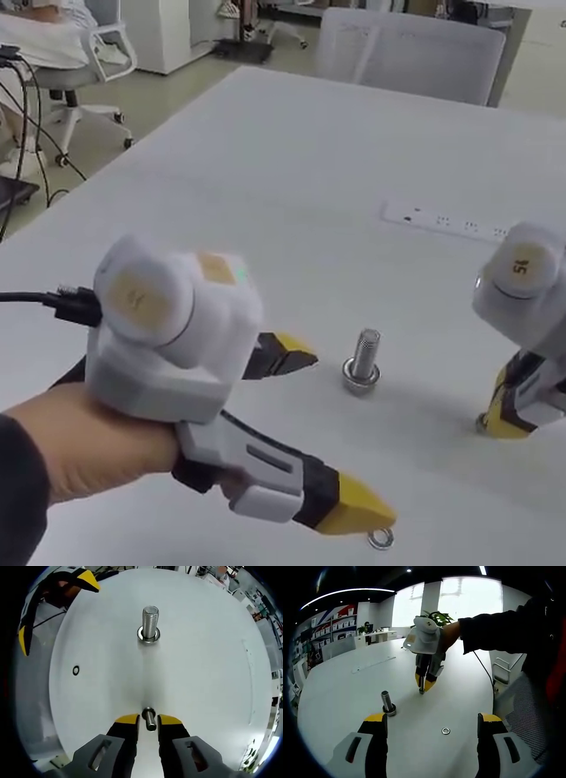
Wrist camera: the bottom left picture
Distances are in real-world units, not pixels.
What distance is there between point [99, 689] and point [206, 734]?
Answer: It's about 0.215m.
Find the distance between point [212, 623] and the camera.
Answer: I'd say 0.166m.
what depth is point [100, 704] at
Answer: About 0.134m.
